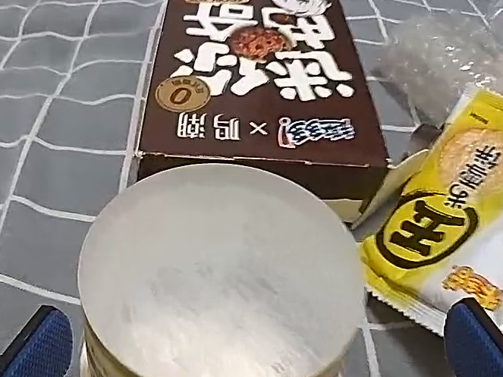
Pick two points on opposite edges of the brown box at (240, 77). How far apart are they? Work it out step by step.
Real size ≈ 9.1 cm
Edge pixels: (154, 60), (373, 105)
Size in the image = √((373 − 154)² + (105 − 60)²) = 224 px
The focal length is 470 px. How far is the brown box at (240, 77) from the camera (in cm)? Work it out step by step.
Distance from the camera = focal length × real size / size in the image = 470 × 9.1 / 224 = 19.1 cm
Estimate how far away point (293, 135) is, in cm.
16.7
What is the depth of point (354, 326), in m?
0.093
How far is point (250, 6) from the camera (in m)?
0.216
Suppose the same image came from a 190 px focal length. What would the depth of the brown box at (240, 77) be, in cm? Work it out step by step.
Distance from the camera = focal length × real size / size in the image = 190 × 9.1 / 224 = 7.7 cm
